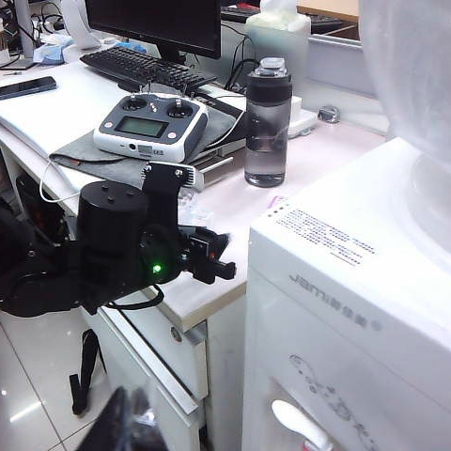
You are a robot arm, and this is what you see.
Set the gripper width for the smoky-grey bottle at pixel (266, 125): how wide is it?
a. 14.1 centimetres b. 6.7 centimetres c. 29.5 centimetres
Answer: b. 6.7 centimetres
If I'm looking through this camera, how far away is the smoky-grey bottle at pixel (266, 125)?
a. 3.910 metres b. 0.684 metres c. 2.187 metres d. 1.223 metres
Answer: b. 0.684 metres
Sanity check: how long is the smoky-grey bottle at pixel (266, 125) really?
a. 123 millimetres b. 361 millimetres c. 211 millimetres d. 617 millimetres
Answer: c. 211 millimetres
